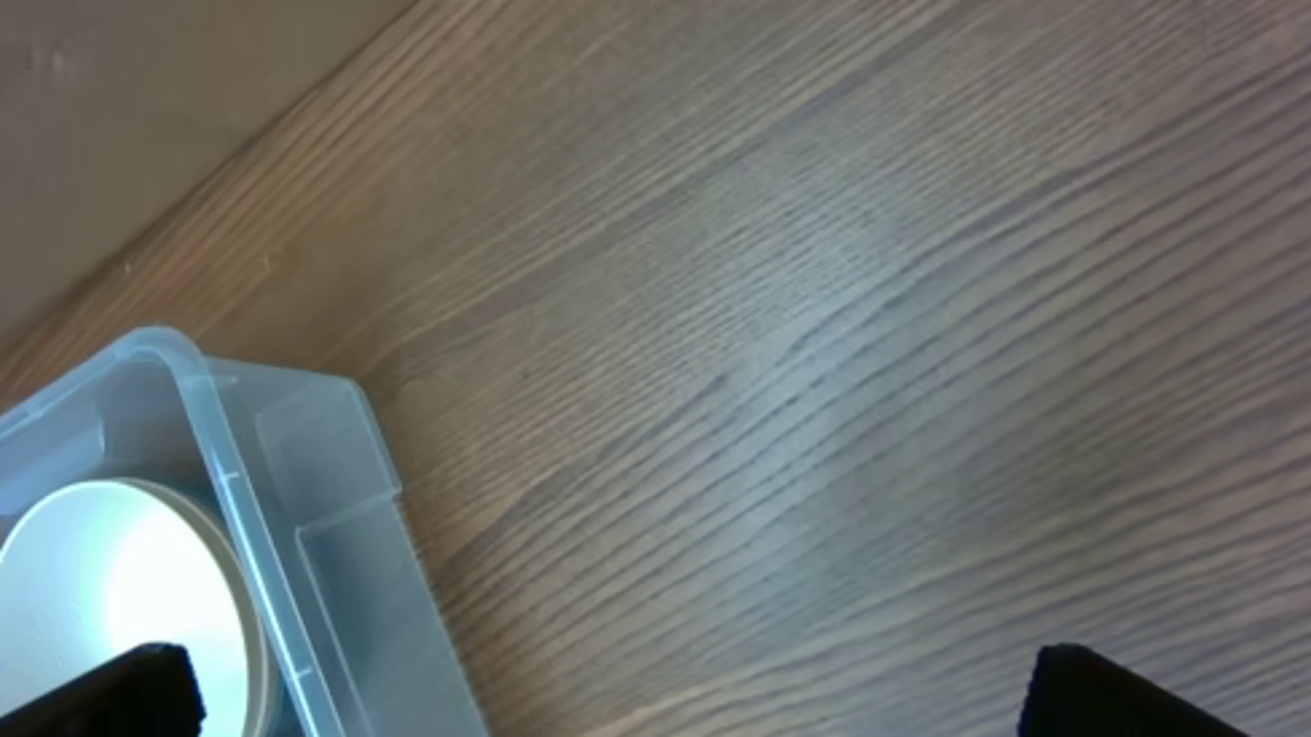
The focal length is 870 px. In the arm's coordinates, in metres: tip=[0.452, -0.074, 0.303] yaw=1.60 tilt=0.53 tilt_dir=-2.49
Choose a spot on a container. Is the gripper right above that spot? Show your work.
Container: pixel (250, 432)
Going straight down, the gripper lands at: (827, 452)
Offset right in the image ≈ -0.225 m
Offset up in the image ≈ 0.010 m
Image right, in the arm's axes = (cos(yaw), sin(yaw)) = (cos(1.60), sin(1.60)) = (-0.029, 1.000)
Image up, in the arm's axes = (-sin(yaw), cos(yaw)) = (-1.000, -0.029)
Move = offset right × image right + offset up × image up = -0.225 × (-0.029, 1.000) + 0.010 × (-1.000, -0.029) = (-0.003, -0.225) m
Goal = tip + move = (0.452, -0.074) + (-0.003, -0.225) = (0.449, -0.299) m
Length of the move = √((-0.003)² + (-0.225)²) = 0.225 m
Lined up (within 0.02 m)? 0.225 ≥ 0.02, so no
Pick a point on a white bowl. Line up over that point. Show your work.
White bowl: pixel (113, 569)
Going straight down, the gripper lands at: (827, 452)
Offset right in the image ≈ -0.343 m
Offset up in the image ≈ -0.066 m
Image right, in the arm's axes = (cos(yaw), sin(yaw)) = (cos(1.60), sin(1.60)) = (-0.029, 1.000)
Image up, in the arm's axes = (-sin(yaw), cos(yaw)) = (-1.000, -0.029)
Move = offset right × image right + offset up × image up = -0.343 × (-0.029, 1.000) + (-0.066) × (-1.000, -0.029) = (0.076, -0.341) m
Goal = tip + move = (0.452, -0.074) + (0.076, -0.341) = (0.528, -0.415) m
Length of the move = √(0.076² + (-0.341)²) = 0.349 m
Lined up before moving (within 0.02 m)? 0.349 ≥ 0.02, so no
